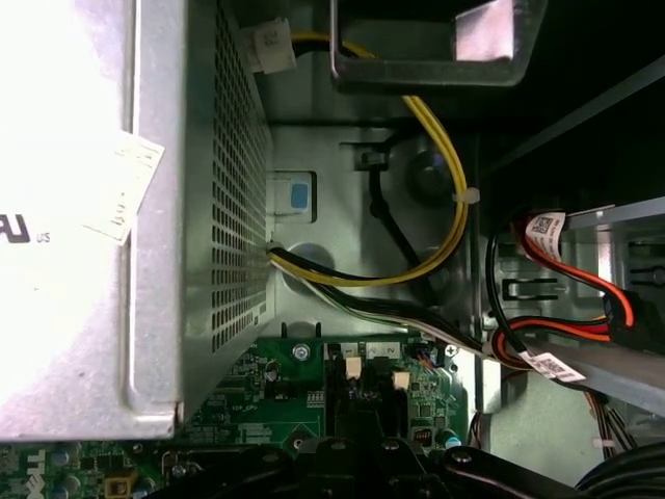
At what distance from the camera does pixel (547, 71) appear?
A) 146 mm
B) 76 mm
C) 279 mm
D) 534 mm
A)
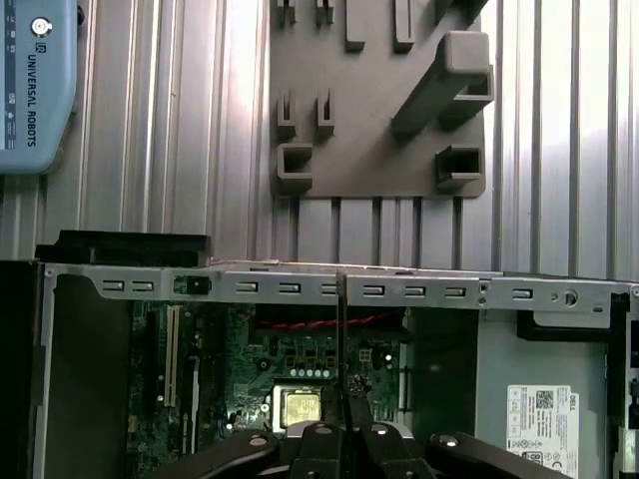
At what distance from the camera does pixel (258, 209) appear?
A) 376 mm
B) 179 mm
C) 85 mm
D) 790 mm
A)
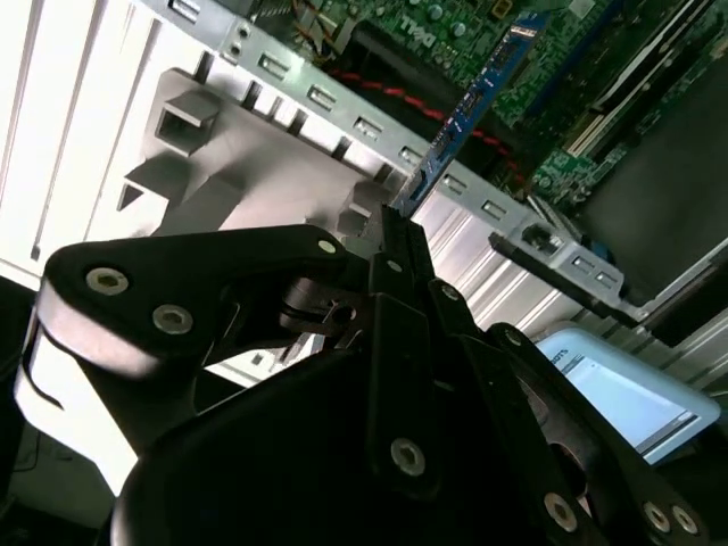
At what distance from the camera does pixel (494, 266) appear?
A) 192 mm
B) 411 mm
B)
